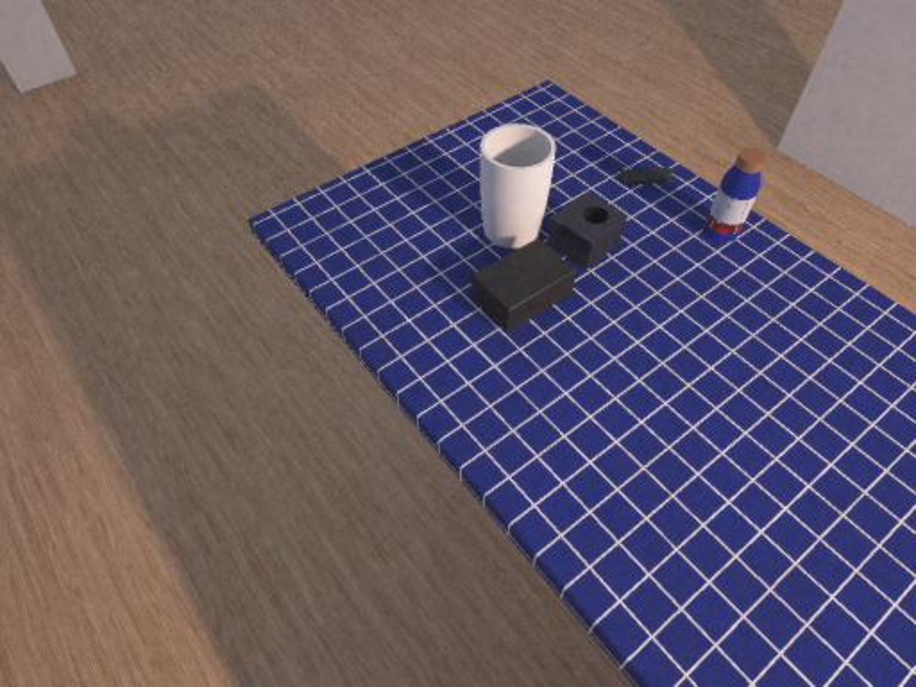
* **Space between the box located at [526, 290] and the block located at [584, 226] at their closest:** 0.034 metres
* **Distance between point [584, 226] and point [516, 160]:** 0.118 metres
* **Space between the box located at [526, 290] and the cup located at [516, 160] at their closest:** 0.025 metres
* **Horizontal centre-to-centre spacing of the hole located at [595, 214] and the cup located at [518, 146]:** 0.100 metres
